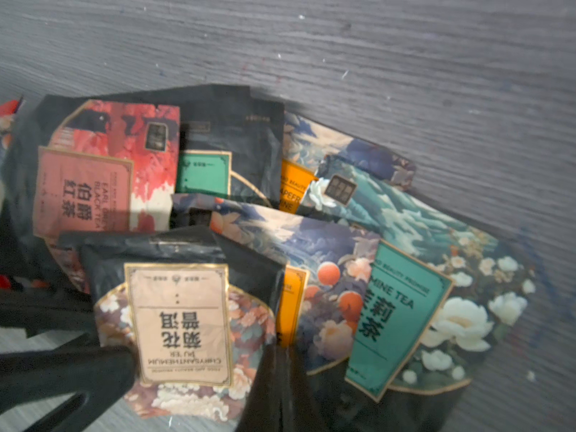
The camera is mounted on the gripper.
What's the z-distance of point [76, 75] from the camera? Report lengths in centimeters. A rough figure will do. Seen from the camera, point [76, 75] lies at a depth of 15 cm.
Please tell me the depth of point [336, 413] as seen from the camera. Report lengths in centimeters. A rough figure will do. The range from the camera to point [336, 413] is 8 cm.
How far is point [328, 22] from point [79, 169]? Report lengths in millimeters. The direct distance between point [328, 22] and point [79, 169] works out to 119 mm.
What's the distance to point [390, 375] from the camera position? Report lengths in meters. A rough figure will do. The camera sees point [390, 375] at a depth of 0.08 m.
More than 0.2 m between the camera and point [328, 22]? no
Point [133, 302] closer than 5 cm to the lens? no
